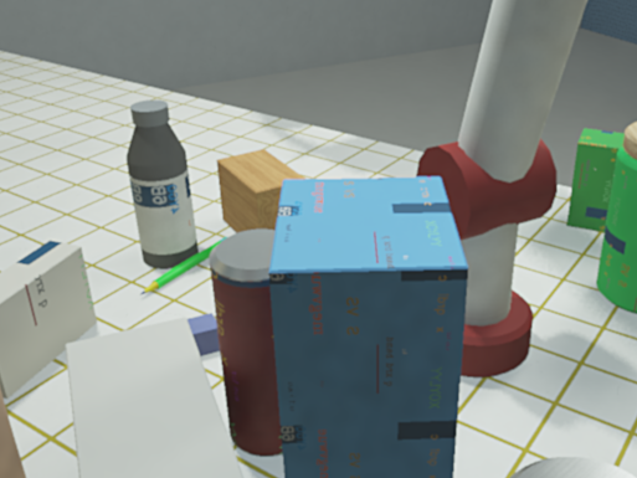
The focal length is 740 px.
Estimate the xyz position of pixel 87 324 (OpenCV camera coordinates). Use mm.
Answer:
(-175, 65, 584)

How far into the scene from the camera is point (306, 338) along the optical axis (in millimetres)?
264

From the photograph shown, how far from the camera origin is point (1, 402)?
0.42 metres

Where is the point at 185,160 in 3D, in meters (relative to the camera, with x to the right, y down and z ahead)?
(-0.111, -0.066, 0.636)

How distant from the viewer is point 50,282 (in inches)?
21.18

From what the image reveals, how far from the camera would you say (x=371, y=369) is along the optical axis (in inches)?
10.62

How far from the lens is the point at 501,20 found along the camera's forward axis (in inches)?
15.49

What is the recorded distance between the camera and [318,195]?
0.985 feet

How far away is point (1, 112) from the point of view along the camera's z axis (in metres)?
1.04

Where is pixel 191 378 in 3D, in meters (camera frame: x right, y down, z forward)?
(-0.072, 0.080, 0.438)

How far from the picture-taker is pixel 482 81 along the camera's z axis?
1.385ft

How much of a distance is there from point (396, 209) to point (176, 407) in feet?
0.65

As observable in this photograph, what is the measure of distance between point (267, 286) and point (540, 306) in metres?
0.28

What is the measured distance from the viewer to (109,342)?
0.47 meters
